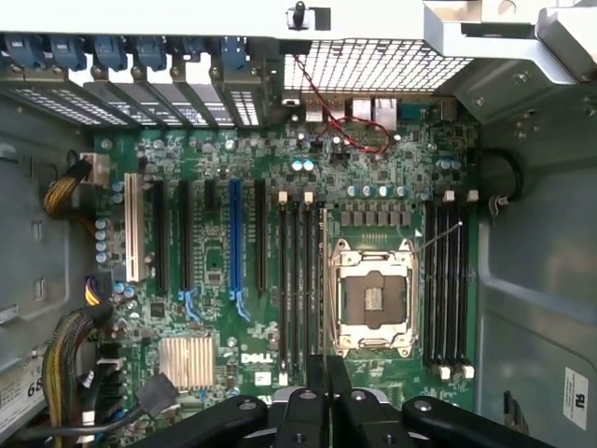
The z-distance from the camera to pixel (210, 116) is 26.6 centimetres.
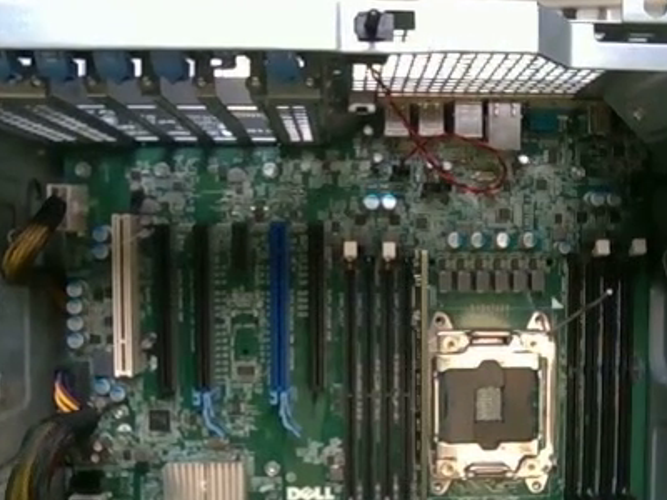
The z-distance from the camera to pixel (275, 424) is 36.4 centimetres.
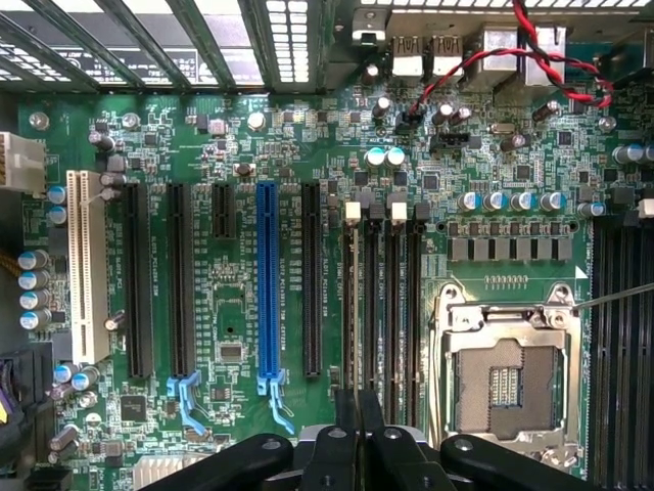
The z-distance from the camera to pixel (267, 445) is 10.2 centimetres.
